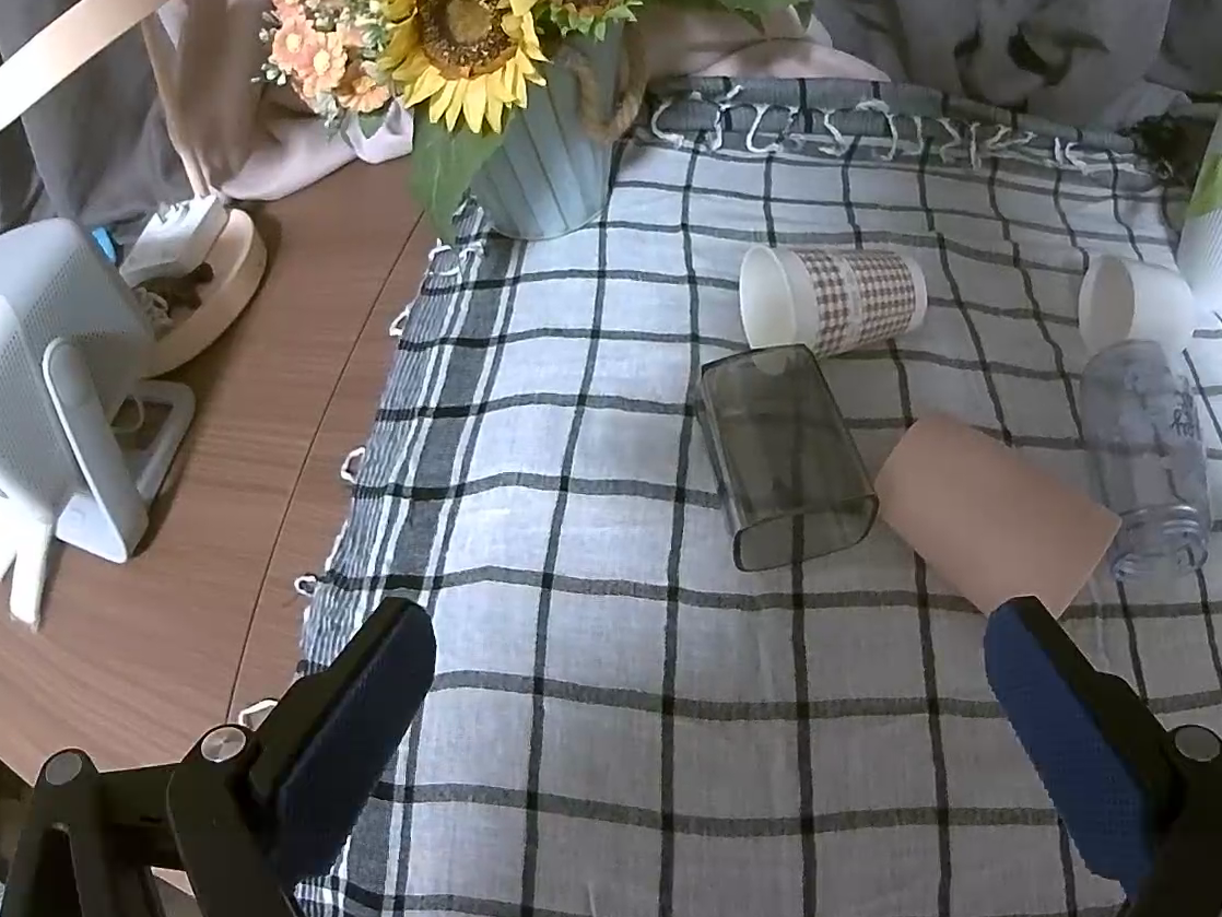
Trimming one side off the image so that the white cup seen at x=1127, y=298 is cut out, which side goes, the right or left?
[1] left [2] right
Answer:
2
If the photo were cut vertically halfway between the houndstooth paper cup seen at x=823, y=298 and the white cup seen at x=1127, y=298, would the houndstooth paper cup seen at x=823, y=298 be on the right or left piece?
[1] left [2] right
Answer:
1
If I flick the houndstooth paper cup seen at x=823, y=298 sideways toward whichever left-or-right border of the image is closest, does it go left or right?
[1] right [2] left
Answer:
1
